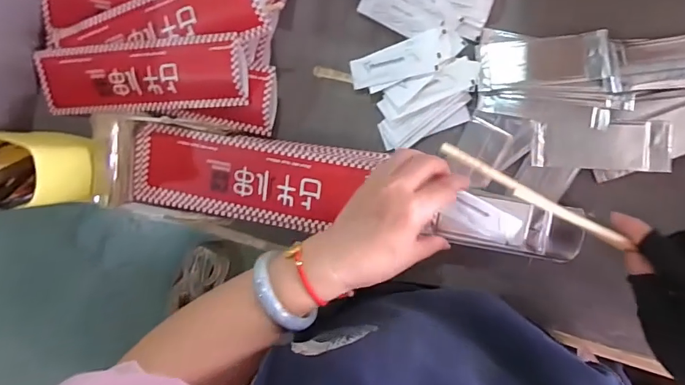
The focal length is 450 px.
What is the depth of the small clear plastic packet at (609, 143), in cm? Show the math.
Endpoints: (531, 144), (669, 147)
Actual size ≈ 13.2 cm
Size in pixels = √((669 − 531)² + (147 − 144)²) = 138 px
Distance from the camera = focal length × actual size ÷ size in pixels = 450 × 13.2 ÷ 138 = 43.0 cm
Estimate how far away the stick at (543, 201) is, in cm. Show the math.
Endpoints: (439, 147), (633, 250)
Actual size ≈ 16.7 cm
Size in pixels = √((633 − 439)² + (250 − 147)²) = 220 px
Distance from the camera = focal length × actual size ÷ size in pixels = 450 × 16.7 ÷ 220 = 34.2 cm
